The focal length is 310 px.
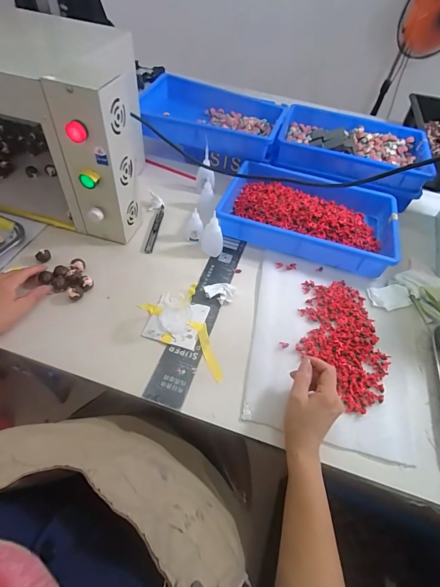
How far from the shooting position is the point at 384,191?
0.745m

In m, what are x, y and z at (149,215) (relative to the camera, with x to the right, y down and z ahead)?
(-0.160, -0.177, 0.701)

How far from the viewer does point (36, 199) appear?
721 mm

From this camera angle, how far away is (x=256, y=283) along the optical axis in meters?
0.596

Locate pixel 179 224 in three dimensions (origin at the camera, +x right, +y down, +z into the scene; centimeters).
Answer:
(-9.1, -15.5, 69.1)

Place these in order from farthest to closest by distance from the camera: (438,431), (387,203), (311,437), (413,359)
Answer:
(387,203), (413,359), (438,431), (311,437)

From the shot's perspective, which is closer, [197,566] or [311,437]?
[197,566]

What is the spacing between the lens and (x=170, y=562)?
0.670ft

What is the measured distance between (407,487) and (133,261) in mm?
561

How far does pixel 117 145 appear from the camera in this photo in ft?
1.629

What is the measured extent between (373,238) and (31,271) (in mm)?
681

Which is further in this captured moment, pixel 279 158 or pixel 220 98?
pixel 220 98

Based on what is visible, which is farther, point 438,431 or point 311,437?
point 438,431

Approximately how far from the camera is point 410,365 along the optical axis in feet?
1.694

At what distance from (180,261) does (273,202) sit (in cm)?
26.8

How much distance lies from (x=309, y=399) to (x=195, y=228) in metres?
0.391

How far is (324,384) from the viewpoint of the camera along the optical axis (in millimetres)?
405

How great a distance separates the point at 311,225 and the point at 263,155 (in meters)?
0.226

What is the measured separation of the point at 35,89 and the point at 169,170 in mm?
416

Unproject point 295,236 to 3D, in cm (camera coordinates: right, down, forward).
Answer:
(14.9, -11.2, 61.1)

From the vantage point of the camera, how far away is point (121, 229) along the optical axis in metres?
0.604

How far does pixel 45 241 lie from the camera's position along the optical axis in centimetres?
62.0

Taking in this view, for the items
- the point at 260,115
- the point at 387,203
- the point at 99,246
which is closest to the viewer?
the point at 99,246
